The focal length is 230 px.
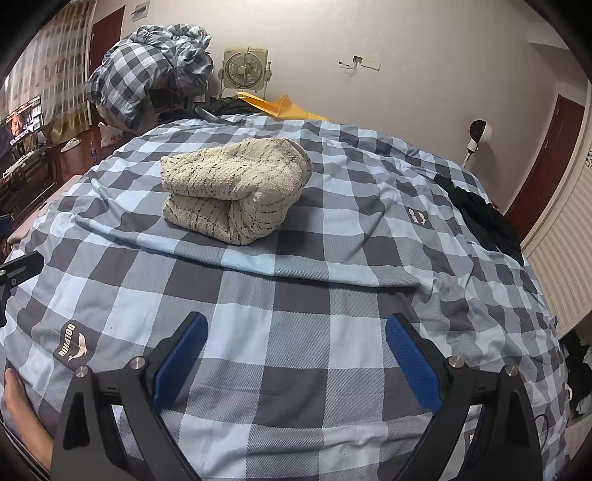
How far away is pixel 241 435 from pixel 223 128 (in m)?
0.866

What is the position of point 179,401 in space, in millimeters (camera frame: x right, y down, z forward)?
(-128, 164, 186)

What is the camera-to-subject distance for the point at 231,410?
0.636 feet

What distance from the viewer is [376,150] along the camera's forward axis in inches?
31.11

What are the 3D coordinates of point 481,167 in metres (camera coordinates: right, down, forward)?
(2.036, -0.930, 1.738)

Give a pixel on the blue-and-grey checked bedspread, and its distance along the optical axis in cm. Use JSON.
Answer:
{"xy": [296, 326], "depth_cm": 28.0}

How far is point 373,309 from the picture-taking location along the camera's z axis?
312 mm

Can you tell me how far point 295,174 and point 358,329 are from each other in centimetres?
25.4

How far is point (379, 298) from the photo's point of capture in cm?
32.7

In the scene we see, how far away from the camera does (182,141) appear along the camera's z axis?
24.73 inches

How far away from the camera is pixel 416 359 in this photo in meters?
0.077

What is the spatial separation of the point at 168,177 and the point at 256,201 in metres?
0.168

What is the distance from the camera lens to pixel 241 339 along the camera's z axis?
254mm

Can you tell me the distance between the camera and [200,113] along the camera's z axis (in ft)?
2.612

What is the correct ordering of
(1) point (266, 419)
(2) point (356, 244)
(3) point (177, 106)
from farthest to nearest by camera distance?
(3) point (177, 106), (2) point (356, 244), (1) point (266, 419)

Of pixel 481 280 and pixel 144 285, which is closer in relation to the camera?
pixel 144 285

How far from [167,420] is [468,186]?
3.831 feet

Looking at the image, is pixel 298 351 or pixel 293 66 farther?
pixel 293 66
